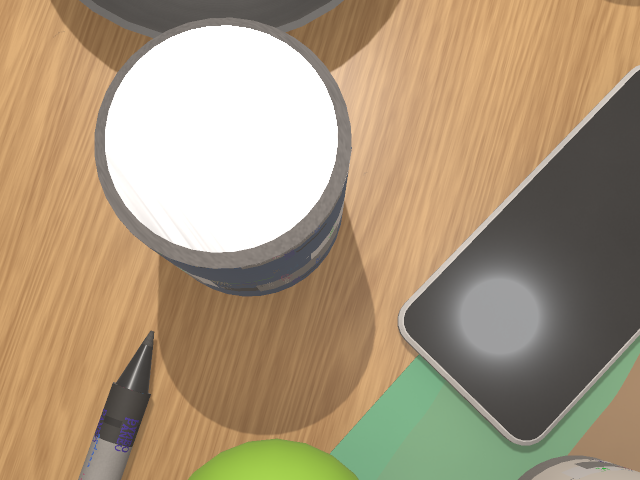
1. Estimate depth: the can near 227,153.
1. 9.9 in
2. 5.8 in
1
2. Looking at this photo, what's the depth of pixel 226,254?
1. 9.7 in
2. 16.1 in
1
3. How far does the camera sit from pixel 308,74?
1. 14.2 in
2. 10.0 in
2
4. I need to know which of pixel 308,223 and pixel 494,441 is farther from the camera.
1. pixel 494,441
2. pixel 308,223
1
